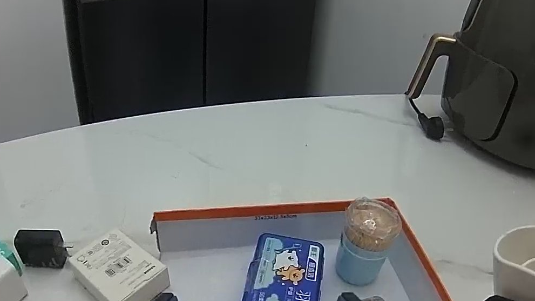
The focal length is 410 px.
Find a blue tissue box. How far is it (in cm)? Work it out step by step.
Pixel: (282, 287)
Edge pixels: (246, 282), (320, 295)
Apparent span = sqrt((320 - 246)^2 + (295 - 282)^2) = 75 px
True span: about 5.7 cm
Distance from the camera = focal length * true span / apparent span = 410 * 5.7 / 75 = 31.2 cm
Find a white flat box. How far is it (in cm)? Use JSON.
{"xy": [119, 275], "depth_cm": 30.7}
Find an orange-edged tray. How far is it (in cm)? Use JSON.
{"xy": [433, 273], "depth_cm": 30.2}
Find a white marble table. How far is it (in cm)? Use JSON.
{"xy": [205, 159], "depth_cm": 48.4}
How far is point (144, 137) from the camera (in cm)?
51.6
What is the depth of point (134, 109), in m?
1.295
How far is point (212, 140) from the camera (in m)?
0.520
